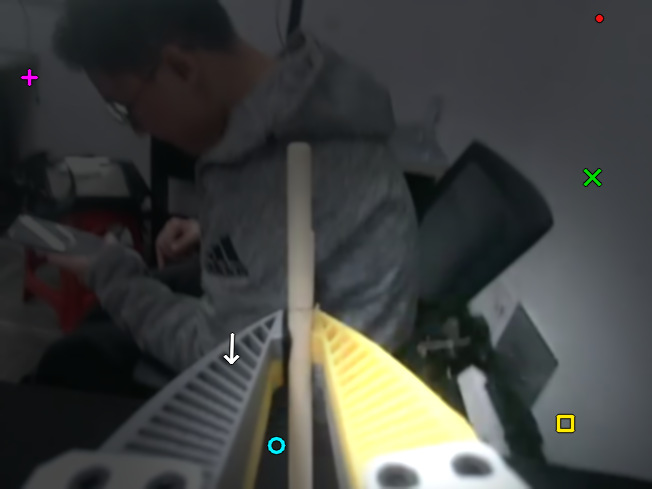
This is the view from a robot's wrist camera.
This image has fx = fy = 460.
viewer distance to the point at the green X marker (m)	1.21
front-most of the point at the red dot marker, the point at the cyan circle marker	point at the cyan circle marker
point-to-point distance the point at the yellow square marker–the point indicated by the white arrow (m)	1.29
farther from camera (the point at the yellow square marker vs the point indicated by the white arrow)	point at the yellow square marker
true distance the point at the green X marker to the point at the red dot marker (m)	0.46
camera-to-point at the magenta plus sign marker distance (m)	1.79
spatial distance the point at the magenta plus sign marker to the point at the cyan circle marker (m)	1.89
